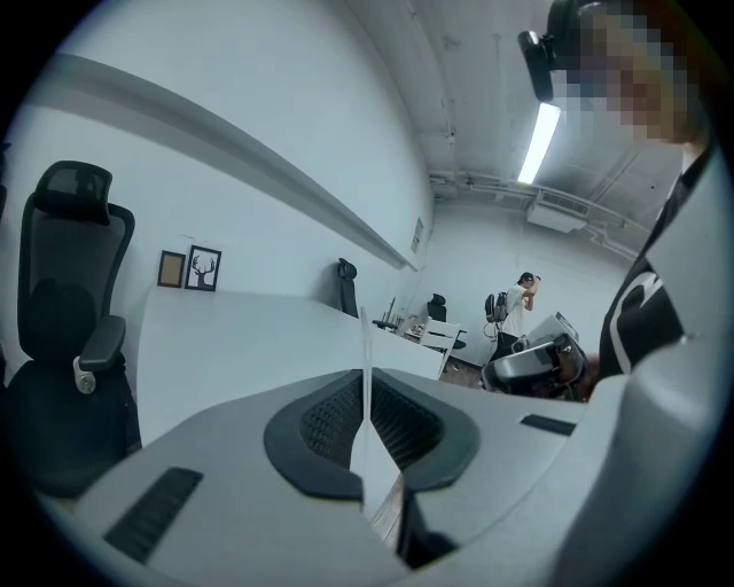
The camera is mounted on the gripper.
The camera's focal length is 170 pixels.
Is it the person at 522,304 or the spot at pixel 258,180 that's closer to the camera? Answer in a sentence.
The spot at pixel 258,180 is in front.

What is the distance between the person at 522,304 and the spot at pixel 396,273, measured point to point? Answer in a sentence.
The distance is about 1.75 m.

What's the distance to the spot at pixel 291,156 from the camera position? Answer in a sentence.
The depth is 0.69 m.

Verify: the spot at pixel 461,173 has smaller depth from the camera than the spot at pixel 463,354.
Yes

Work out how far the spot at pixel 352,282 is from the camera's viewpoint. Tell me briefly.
About 1.62 m from the camera.

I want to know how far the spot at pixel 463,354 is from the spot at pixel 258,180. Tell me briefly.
~3.41 m

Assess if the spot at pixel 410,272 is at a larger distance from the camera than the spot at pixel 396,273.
Yes

